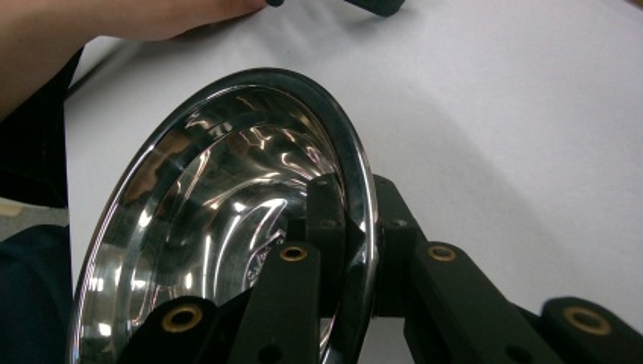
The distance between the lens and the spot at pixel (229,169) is 15.6 centimetres.
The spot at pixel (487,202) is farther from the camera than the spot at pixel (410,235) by 5.3 centimetres.
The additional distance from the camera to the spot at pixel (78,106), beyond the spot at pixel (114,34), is 7.1 centimetres.
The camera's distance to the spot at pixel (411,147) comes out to 14.6 centimetres.
